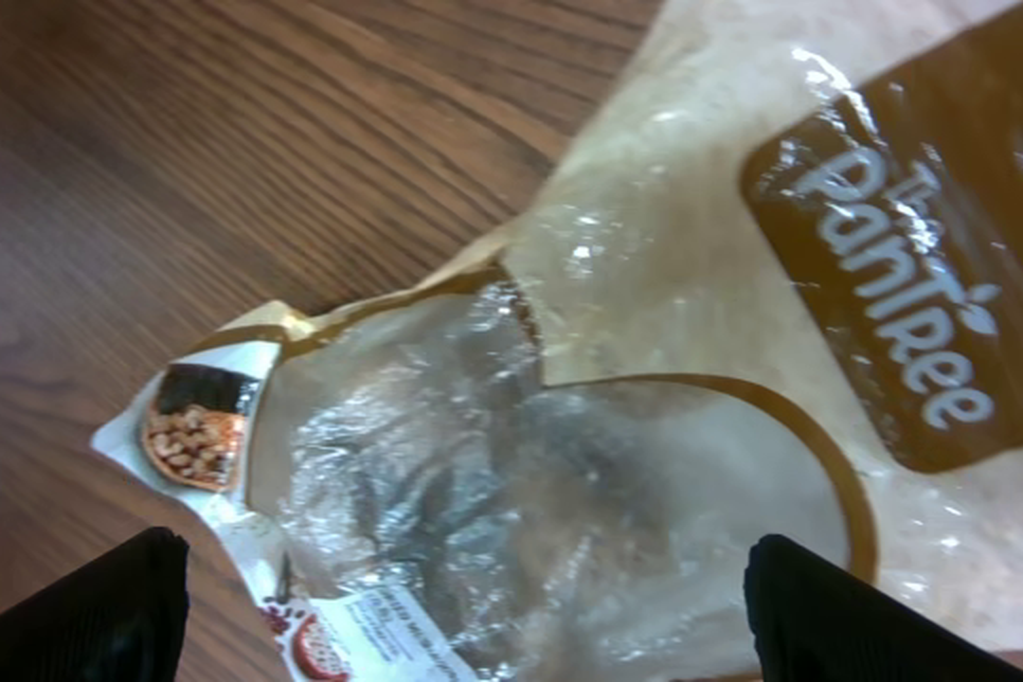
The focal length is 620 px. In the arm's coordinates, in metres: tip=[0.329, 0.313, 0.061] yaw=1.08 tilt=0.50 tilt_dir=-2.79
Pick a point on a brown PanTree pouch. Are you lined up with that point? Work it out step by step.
Brown PanTree pouch: at (754, 347)
Where the gripper would land: (544, 492)
Error right in the image ≈ 0.038 m
Error up in the image ≈ 0.031 m
Image right, in the arm's axes = (cos(yaw), sin(yaw)) = (cos(1.08), sin(1.08)) = (0.471, 0.882)
Image up, in the arm's axes = (-sin(yaw), cos(yaw)) = (-0.882, 0.471)
Move = error right · image right + error up · image up = 0.038 · (0.471, 0.882) + 0.031 · (-0.882, 0.471) = (-0.009, 0.048) m
New position = tip + move = (0.329, 0.313) + (-0.009, 0.048) = (0.320, 0.361) m
Length of the move = √((-0.009)² + 0.048²) = 0.049 m
Lined up (within 0.02 m)? 0.049 ≥ 0.02, so no
